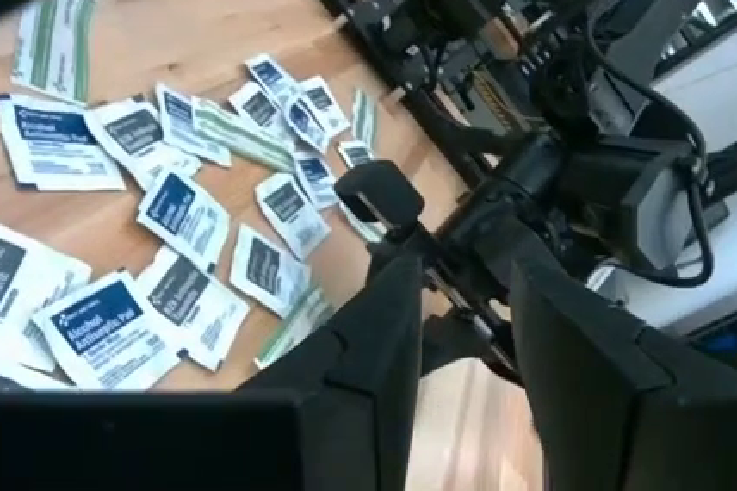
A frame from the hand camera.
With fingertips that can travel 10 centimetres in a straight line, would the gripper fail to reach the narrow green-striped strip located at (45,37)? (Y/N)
Y.
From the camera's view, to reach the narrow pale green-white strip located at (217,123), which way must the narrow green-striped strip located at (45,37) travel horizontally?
right
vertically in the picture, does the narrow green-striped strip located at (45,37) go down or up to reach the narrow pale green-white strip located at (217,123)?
down
